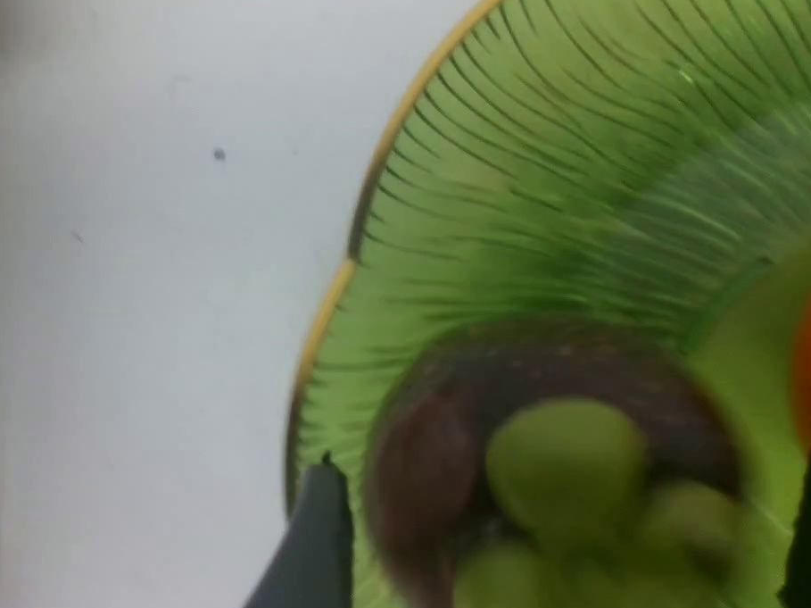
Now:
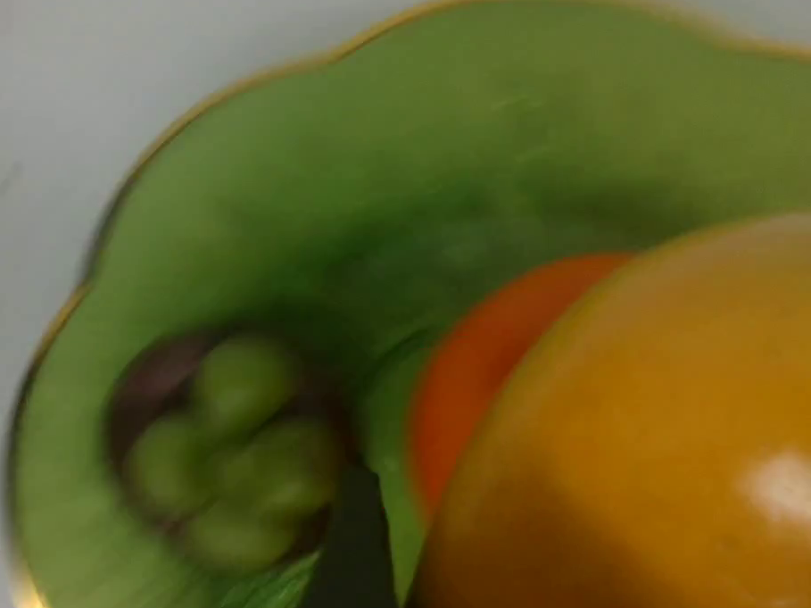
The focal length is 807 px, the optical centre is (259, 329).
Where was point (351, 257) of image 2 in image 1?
[669, 166]
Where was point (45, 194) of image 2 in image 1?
[254, 159]
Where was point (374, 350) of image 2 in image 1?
[709, 279]
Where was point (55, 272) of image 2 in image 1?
[280, 245]
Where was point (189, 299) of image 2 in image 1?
[480, 242]
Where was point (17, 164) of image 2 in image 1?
[216, 131]
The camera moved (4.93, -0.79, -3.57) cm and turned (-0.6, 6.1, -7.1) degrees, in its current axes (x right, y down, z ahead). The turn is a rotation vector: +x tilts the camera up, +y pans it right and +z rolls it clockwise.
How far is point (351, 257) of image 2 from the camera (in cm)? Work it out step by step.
Same point in image 1: (669, 166)
Lens distortion: small
Corrected for the turn = (669, 166) rotated by (0.6, -6.1, 7.1) degrees = (583, 210)
Parallax in x = 583 - 351 = 232 px
Pixels from centre = 583 - 259 = 324 px
Depth = (focal length * move right - pixels from centre * move ahead) / parallax = (807 * 4.93 - 324 * (-3.57)) / 232 = (3978.51 - (-1156.68)) / 232 = 5135.19 / 232 = 22.1 cm
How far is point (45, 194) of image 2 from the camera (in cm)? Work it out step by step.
Same point in image 1: (254, 159)
Lens distortion: small
Corrected for the turn = (254, 159) rotated by (0.6, -6.1, 7.1) degrees = (190, 145)
Parallax in x = 190 - 45 = 145 px
Pixels from centre = 190 - 259 = -69 px
Depth = (focal length * move right - pixels from centre * move ahead) / parallax = (807 * 4.93 - (-69) * (-3.57)) / 145 = (3978.51 - 246.33) / 145 = 3732.18 / 145 = 25.7 cm
